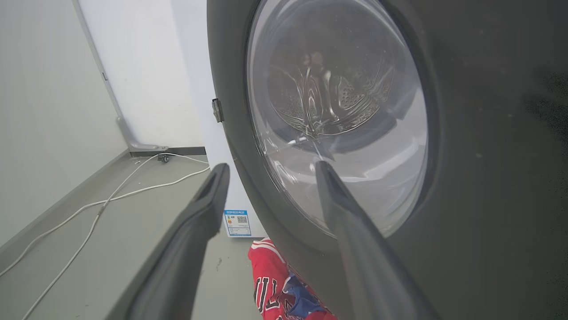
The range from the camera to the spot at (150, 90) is one hundred five centimetres.
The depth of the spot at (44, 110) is seventy-five centimetres.
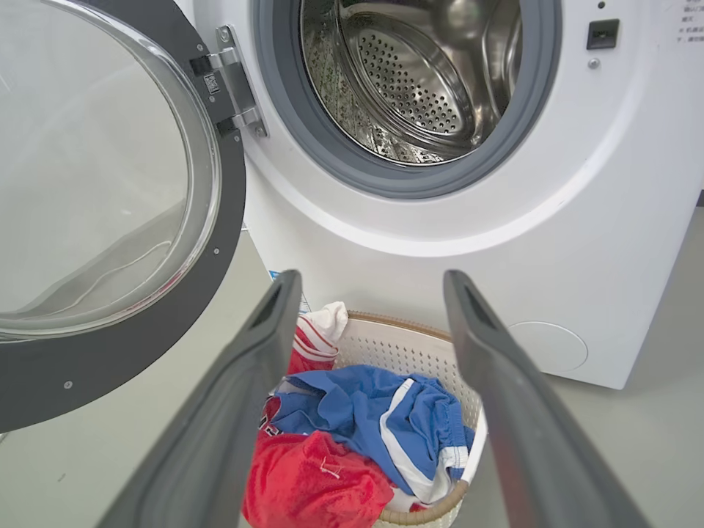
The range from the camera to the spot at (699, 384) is fifty centimetres.
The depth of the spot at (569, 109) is thirty-three centimetres.
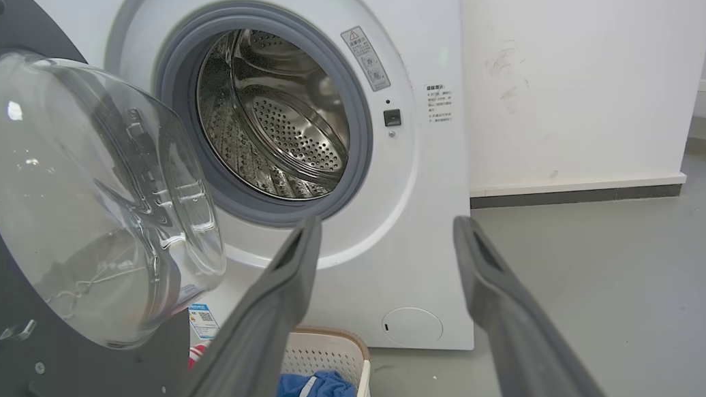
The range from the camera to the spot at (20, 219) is twenty-three centimetres.
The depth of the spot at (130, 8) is forty-seven centimetres.
